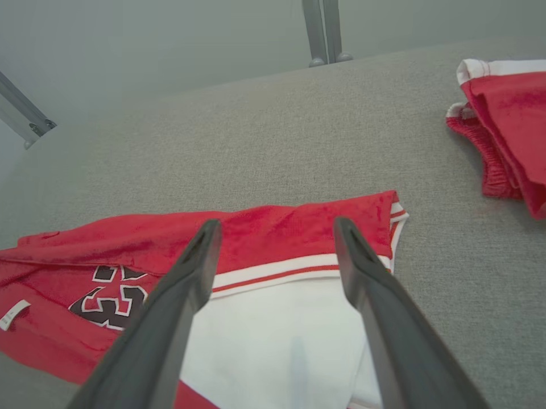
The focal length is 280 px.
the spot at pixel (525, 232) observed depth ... 7.9 inches
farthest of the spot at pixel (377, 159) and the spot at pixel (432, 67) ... The spot at pixel (432, 67)
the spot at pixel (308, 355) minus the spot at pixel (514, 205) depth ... -1.1 inches
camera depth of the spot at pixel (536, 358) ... 6.5 inches
